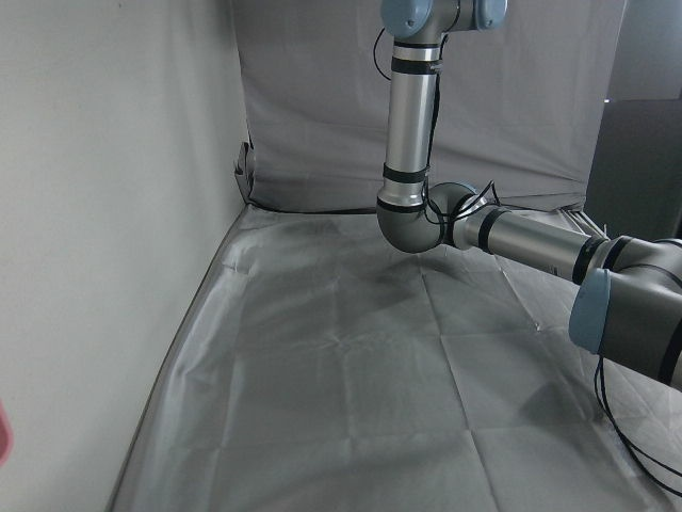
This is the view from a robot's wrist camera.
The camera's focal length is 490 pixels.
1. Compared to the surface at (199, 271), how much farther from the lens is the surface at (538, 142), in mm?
approximately 350 mm
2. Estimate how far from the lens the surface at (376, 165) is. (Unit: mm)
approximately 1347 mm
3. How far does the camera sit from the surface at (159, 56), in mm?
approximately 769 mm
